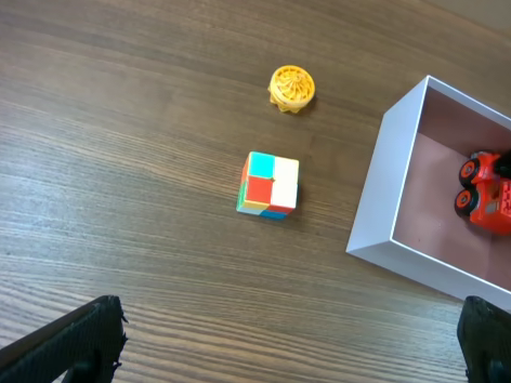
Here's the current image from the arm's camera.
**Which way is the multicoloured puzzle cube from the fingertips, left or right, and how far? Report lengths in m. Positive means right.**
-0.022

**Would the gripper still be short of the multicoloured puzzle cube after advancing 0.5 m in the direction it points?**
no

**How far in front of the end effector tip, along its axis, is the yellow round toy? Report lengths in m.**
0.340

